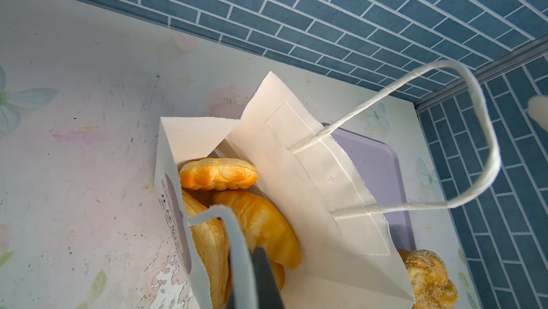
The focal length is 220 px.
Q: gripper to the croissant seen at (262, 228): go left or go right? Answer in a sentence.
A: Horizontally, the croissant seen at (262, 228) is offset from the gripper to the right.
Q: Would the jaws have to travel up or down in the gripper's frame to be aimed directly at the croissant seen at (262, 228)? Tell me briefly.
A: You'd move down.
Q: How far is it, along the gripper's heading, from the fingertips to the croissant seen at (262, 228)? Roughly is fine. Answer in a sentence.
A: The approach-axis offset between the TCP and the croissant seen at (262, 228) is 10 cm.
